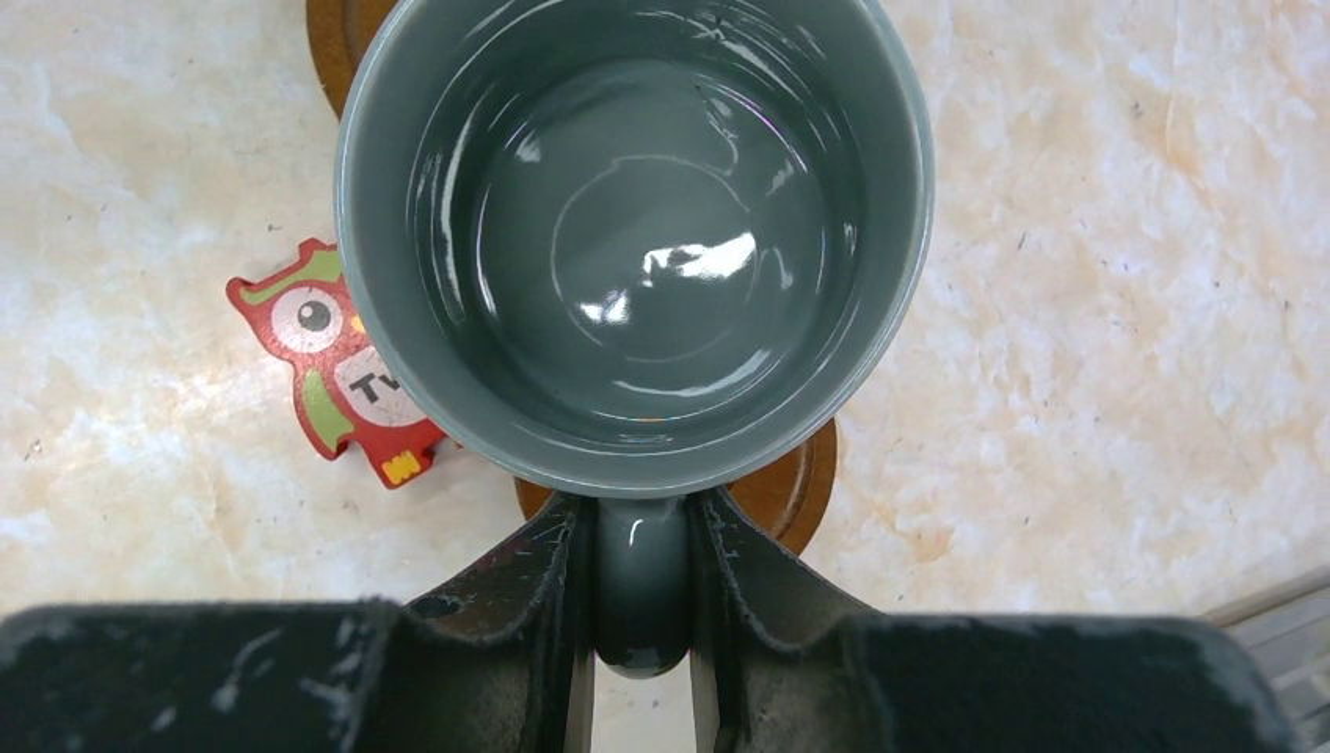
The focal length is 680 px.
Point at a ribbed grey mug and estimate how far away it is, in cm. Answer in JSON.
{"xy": [634, 168], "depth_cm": 12.7}
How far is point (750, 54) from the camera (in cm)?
11.7
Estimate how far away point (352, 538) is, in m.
0.201
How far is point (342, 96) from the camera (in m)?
0.192
